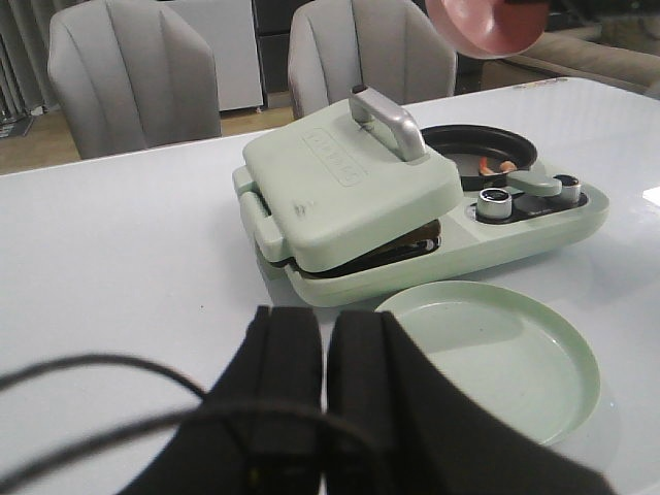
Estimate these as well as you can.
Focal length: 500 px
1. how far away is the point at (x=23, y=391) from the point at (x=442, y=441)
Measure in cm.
46.5 cm
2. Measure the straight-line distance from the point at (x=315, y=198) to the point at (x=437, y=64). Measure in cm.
107.5 cm
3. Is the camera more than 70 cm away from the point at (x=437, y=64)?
yes
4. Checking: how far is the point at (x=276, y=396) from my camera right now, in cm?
8.3 cm
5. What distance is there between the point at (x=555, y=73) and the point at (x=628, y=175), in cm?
109.5 cm
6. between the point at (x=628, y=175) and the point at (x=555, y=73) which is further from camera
the point at (x=555, y=73)
